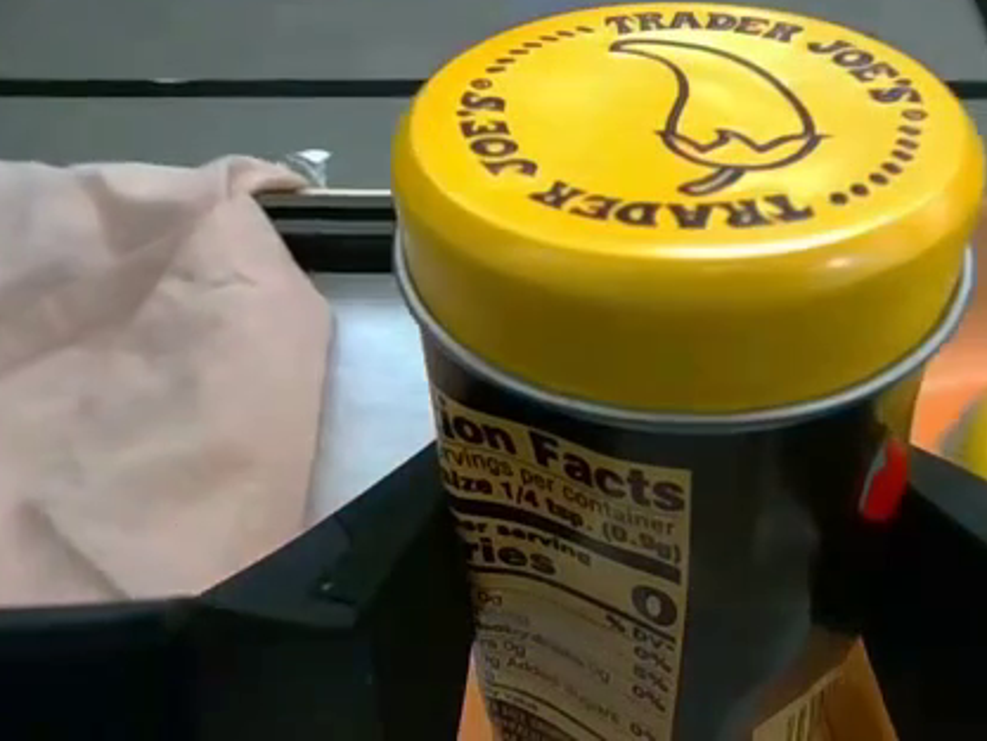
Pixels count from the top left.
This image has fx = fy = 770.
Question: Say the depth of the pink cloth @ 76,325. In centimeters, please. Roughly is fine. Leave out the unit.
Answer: 24

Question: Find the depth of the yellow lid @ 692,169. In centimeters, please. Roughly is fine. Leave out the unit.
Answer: 6

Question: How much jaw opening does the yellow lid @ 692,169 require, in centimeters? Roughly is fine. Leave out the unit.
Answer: 5

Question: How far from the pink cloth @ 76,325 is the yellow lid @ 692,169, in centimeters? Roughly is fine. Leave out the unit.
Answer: 25

